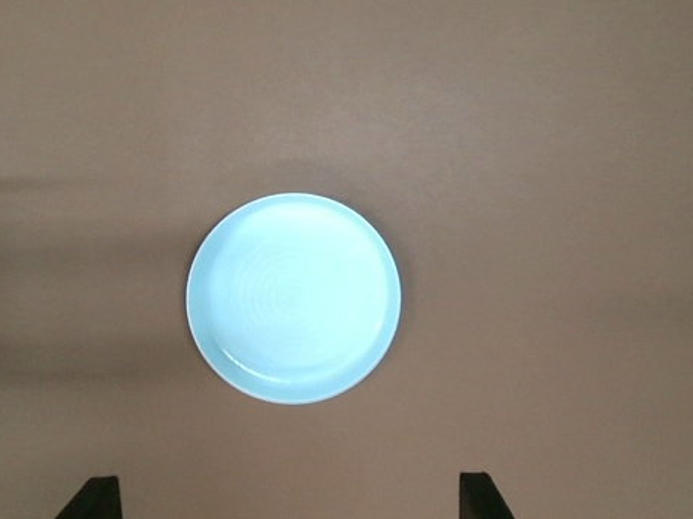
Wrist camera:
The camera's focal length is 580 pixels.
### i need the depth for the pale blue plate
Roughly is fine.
0.51 meters or so.

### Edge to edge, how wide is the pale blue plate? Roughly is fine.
About 0.19 meters across.

